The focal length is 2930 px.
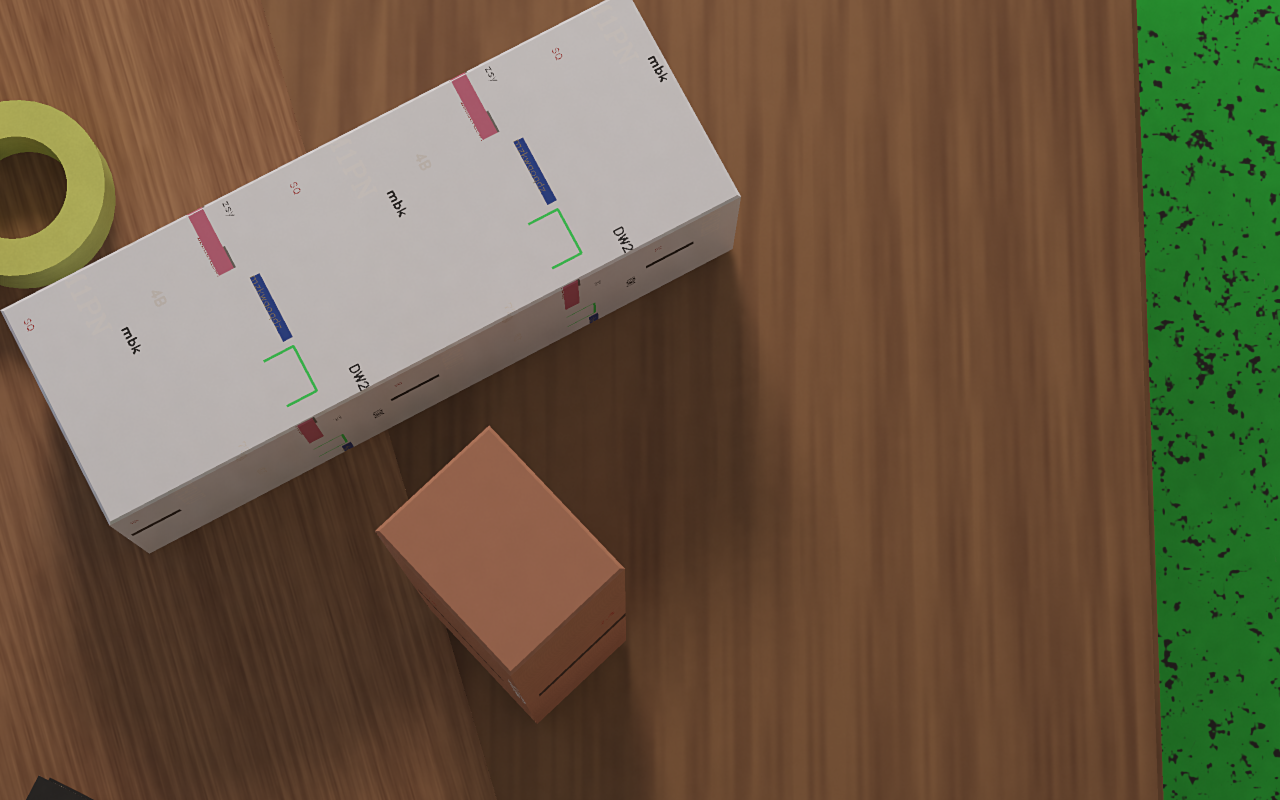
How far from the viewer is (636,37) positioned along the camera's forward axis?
2.765 feet

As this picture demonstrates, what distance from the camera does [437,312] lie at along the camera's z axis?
2.720ft

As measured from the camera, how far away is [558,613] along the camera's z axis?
0.685 m

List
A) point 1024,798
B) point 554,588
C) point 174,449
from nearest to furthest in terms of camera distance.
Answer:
point 554,588 → point 174,449 → point 1024,798

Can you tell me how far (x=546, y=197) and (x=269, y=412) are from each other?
0.100 metres

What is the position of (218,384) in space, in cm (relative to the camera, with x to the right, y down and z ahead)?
(-11.9, -0.4, 82.6)

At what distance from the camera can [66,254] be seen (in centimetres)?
88.4

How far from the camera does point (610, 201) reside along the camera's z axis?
2.738 ft

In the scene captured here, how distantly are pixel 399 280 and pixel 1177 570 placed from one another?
0.909 m

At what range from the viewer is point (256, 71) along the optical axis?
914mm

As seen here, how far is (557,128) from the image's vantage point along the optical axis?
838mm

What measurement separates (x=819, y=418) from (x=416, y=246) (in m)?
0.144

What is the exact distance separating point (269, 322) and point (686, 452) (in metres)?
0.141

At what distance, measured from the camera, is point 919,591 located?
88.8cm

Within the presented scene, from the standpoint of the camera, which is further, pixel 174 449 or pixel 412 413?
pixel 412 413

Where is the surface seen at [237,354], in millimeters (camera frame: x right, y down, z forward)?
(-114, -13, 827)

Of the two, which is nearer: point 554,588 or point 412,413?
point 554,588
